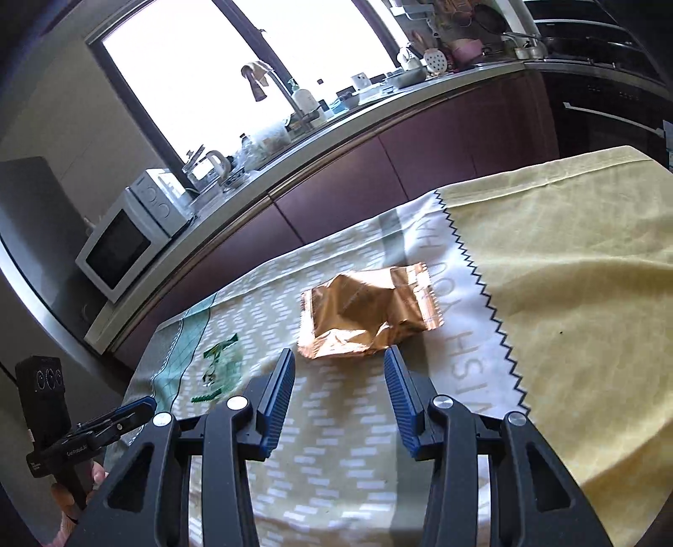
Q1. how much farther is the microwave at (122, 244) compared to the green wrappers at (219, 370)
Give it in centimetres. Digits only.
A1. 38.2

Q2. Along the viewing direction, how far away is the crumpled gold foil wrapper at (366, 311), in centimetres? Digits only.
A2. 18.3

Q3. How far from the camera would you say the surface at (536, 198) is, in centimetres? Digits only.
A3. 18.3

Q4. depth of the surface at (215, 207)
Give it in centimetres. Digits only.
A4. 59.3

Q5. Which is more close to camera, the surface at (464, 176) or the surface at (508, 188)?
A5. surface at (508, 188)

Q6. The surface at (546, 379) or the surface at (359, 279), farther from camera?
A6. surface at (359, 279)

